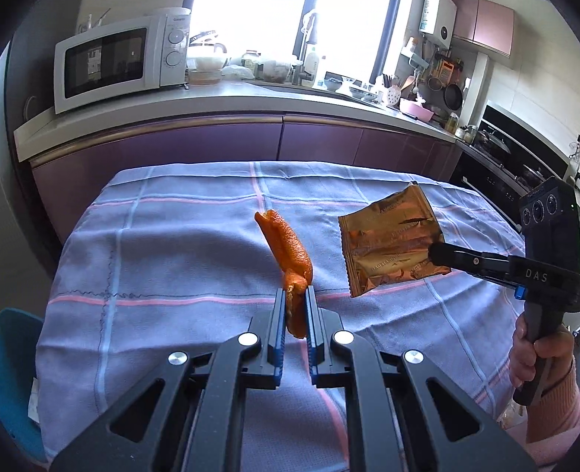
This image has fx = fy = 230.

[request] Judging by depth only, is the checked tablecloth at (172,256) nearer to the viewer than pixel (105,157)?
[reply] Yes.
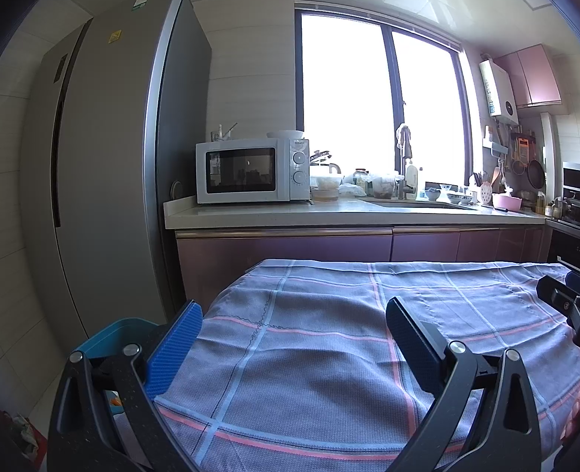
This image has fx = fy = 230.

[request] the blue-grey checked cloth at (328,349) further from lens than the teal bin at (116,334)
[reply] No.
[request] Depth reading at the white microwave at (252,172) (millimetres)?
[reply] ~831 mm.
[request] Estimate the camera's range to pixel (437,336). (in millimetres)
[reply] ~68 mm.
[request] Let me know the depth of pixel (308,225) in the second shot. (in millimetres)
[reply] ~685 mm.
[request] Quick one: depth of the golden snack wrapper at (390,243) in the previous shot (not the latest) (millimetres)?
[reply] ~167 mm.
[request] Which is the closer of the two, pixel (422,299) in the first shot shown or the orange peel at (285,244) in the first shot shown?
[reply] The orange peel at (285,244) in the first shot shown.
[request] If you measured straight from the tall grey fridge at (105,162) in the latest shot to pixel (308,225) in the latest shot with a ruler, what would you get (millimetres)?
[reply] ~679 mm.
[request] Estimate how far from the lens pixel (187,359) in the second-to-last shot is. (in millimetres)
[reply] ~65 mm.
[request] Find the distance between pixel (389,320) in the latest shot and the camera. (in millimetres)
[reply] ~100 mm.
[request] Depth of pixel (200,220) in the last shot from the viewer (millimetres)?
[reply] ~663 mm.
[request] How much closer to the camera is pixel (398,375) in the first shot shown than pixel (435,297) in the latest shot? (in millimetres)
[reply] 260 mm.
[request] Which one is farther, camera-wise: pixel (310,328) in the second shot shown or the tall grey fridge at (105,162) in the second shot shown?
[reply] The tall grey fridge at (105,162) in the second shot shown.
